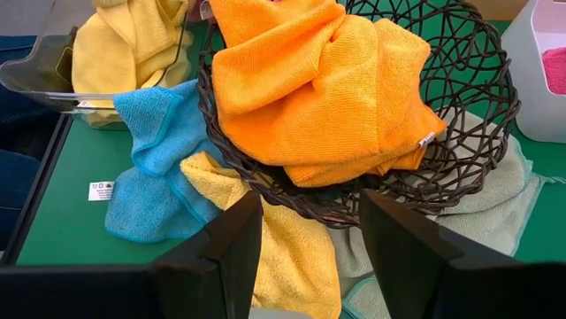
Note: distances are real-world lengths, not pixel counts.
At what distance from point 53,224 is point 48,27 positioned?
237 millimetres

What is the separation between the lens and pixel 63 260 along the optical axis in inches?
12.78

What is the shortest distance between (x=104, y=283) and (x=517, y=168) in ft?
1.25

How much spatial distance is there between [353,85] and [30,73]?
13.66 inches

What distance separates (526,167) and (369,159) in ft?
0.62

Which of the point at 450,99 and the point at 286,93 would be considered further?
the point at 450,99

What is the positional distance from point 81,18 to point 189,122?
0.25 m

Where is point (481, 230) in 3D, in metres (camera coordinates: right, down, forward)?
(0.210, 0.075, 0.300)

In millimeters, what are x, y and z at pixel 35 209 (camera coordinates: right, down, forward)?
(-300, 60, 345)

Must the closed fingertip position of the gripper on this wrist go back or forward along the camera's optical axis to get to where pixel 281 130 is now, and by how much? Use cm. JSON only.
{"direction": "forward", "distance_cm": 17.8}

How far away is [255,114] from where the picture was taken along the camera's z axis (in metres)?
0.30

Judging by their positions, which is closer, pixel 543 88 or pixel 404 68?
pixel 404 68

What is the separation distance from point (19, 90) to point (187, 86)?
167 mm

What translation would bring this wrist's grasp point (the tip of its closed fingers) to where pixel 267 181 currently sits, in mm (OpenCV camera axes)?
(-25, 2, 171)

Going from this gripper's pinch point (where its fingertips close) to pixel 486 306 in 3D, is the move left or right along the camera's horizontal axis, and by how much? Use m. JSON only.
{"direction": "right", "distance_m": 0.024}

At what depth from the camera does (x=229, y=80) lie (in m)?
0.29

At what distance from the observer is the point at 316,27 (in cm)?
27.9

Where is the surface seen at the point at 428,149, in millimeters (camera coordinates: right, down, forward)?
(174, -13, 341)

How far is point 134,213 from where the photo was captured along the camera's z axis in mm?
305

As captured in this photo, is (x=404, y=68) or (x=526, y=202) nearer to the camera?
(x=404, y=68)

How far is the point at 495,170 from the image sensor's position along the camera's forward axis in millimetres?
309

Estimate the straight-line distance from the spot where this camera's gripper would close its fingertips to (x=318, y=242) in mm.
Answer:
188

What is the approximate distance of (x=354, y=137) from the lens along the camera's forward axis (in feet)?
0.82

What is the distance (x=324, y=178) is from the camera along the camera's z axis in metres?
0.29

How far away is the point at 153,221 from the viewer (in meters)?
0.31
